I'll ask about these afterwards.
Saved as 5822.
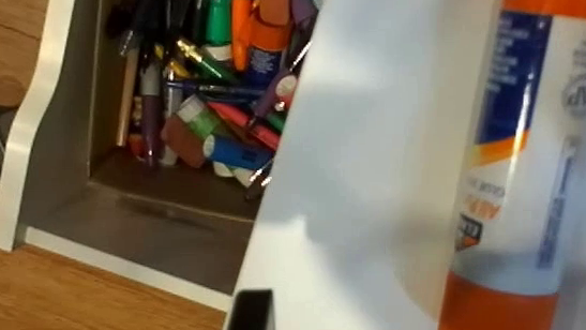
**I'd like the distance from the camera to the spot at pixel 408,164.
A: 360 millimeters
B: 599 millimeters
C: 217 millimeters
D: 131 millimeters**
C

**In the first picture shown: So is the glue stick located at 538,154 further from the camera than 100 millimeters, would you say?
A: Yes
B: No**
A

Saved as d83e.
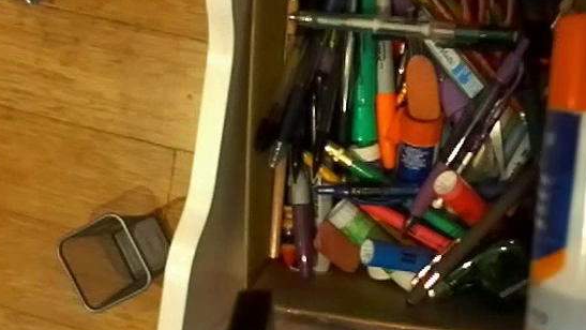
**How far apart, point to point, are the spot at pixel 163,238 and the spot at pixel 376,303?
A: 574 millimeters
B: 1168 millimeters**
A

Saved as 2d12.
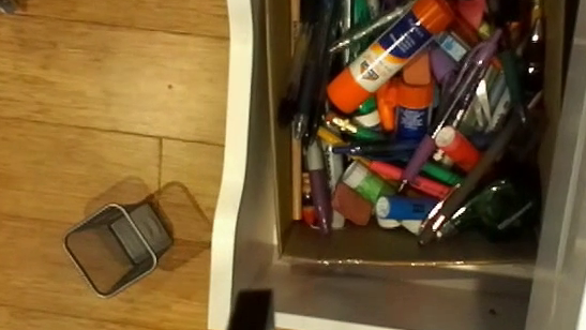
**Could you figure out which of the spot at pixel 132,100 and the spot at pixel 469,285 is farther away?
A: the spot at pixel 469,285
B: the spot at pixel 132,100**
B

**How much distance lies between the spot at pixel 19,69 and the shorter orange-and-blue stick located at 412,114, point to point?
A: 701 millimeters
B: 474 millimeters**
A

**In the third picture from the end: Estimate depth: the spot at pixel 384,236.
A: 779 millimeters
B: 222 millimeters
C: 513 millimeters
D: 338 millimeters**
B

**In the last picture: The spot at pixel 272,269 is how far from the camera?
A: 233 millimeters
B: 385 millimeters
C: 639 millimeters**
C

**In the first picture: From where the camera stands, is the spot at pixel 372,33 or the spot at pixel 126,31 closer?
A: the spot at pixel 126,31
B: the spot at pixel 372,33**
B

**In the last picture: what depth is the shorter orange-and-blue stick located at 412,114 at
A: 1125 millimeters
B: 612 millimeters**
B

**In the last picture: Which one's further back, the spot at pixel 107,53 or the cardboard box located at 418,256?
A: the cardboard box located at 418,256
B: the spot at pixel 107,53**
B

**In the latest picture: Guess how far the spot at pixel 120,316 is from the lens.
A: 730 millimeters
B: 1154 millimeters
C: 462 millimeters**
B

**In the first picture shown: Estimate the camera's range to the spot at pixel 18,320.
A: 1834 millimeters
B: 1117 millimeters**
B

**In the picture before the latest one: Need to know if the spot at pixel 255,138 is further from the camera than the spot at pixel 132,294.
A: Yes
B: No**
B

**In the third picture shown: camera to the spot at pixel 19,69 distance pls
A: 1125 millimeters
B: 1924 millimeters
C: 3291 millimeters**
A

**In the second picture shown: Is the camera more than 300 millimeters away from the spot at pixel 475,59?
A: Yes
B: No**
A

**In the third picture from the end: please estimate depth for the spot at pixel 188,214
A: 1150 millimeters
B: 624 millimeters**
B

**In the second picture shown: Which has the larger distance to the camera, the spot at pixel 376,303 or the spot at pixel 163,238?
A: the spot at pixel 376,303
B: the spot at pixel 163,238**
B

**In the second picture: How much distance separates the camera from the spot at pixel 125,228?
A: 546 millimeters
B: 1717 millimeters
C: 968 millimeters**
C

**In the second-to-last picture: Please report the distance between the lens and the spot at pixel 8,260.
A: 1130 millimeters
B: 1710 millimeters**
A

